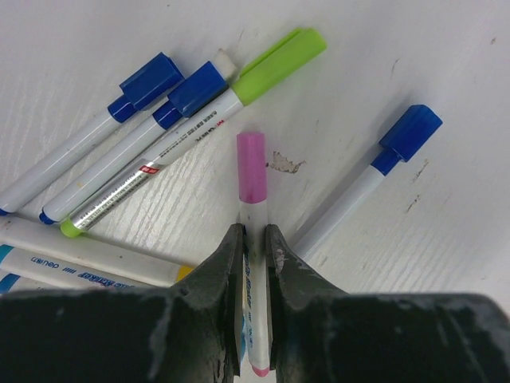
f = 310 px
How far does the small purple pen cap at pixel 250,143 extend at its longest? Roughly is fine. 30 mm
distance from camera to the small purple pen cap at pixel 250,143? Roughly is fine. 131 mm
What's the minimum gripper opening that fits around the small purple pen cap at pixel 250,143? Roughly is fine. 12 mm
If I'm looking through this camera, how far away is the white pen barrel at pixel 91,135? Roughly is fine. 133 mm
